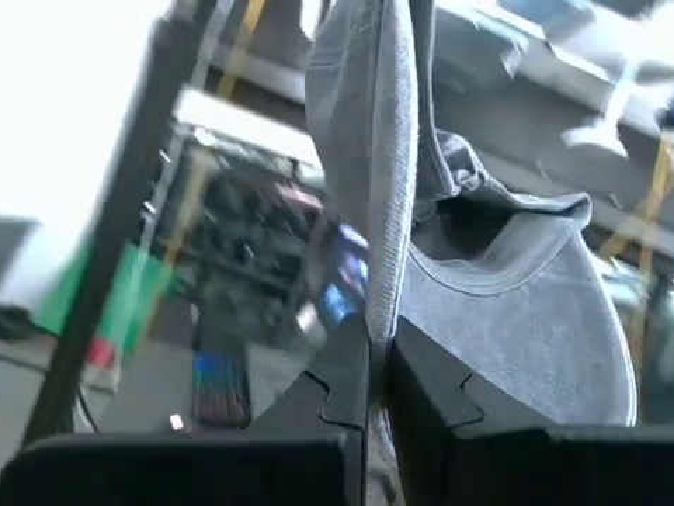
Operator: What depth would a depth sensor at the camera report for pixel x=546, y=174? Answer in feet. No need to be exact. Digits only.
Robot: 11
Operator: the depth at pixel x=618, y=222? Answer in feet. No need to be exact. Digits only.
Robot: 12
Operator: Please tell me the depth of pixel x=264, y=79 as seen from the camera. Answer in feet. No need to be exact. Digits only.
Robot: 11
